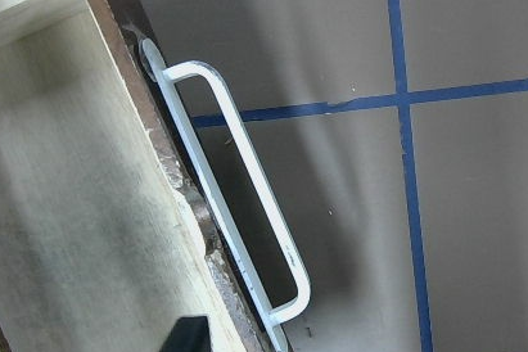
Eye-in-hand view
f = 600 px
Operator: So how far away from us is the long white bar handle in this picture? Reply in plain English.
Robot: 13.7 inches or so.
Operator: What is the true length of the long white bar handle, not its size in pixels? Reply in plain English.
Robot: Approximately 6.4 inches.
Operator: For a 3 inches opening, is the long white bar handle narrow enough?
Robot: yes
